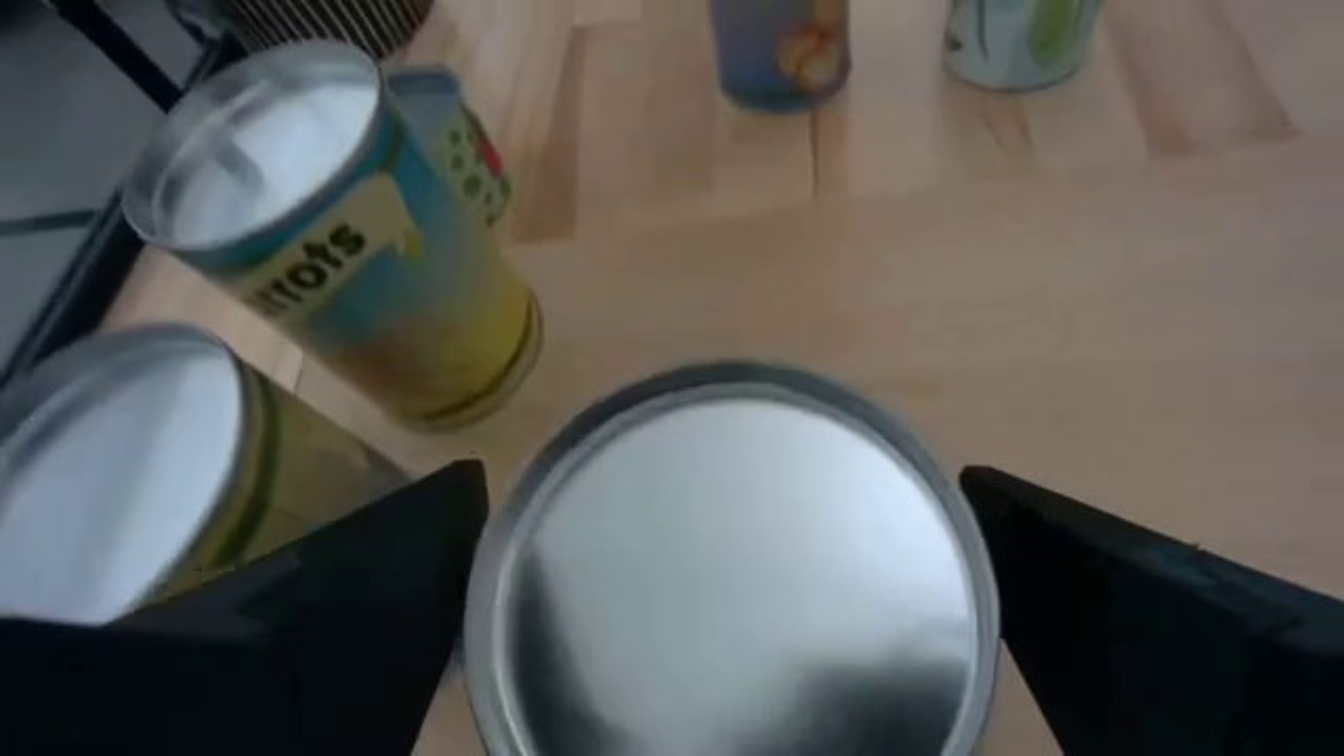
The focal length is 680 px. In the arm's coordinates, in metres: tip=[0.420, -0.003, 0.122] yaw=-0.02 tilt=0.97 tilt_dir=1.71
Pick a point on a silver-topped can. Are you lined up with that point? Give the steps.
Silver-topped can: at (733, 565)
Spot straight below the gripper: (739, 502)
Offset right in the image ~ 0.000 m
Offset up in the image ~ -0.013 m
Image right, in the arm's axes = (cos(yaw), sin(yaw)) = (cos(-0.02), sin(-0.02)) = (1.000, -0.020)
Image up, in the arm's axes = (-sin(yaw), cos(yaw)) = (0.020, 1.000)
Move = offset right * image right + offset up * image up = 0.000 * (1.000, -0.020) + (-0.013) * (0.020, 1.000) = (0.000, -0.013) m
New position = tip + move = (0.420, -0.003) + (0.000, -0.013) = (0.420, -0.016) m
Distance to move = sqrt(0.000**2 + (-0.013)**2) = 0.013 m
Lined up (within 0.02 m)? 0.013 < 0.02, so yes
